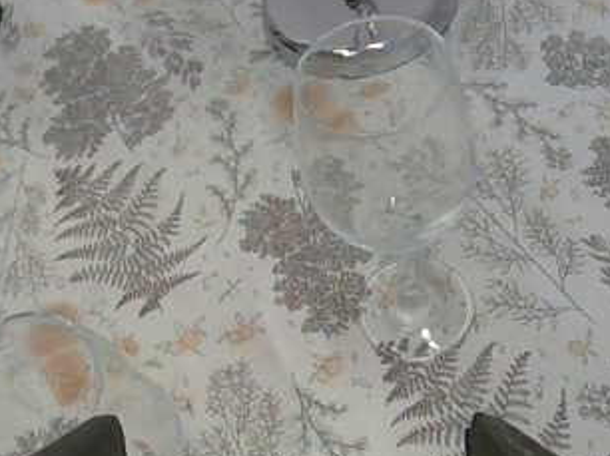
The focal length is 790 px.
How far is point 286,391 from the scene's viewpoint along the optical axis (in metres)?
0.457

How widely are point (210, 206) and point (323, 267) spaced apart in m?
0.099

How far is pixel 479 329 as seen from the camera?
455 mm

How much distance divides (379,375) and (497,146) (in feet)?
0.583

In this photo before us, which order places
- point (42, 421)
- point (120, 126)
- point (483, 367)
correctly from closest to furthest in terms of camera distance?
point (42, 421) → point (483, 367) → point (120, 126)

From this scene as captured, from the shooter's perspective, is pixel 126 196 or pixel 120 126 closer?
pixel 126 196

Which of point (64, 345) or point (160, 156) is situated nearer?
point (64, 345)

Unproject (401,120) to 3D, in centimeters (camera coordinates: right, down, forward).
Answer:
(3.8, -4.2, 31.7)

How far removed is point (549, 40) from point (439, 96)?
0.288m

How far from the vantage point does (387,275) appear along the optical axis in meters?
0.485

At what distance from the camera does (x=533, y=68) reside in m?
0.556

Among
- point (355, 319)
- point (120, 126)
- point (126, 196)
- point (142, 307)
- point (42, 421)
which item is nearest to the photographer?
point (42, 421)

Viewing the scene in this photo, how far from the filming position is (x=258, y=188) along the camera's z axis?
1.791ft

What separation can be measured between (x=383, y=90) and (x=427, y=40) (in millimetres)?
25

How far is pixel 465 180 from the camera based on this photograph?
338 mm

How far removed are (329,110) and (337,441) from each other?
201 millimetres

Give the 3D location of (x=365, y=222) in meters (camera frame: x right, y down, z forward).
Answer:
(0.026, -0.002, 0.339)

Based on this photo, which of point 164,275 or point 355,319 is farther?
point 164,275

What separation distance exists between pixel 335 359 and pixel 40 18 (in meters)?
0.427

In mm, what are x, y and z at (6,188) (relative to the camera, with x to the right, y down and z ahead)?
(-225, -29, 597)

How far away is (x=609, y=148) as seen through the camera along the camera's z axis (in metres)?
0.507

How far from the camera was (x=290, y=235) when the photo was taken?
51.9 centimetres

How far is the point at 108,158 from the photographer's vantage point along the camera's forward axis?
592mm
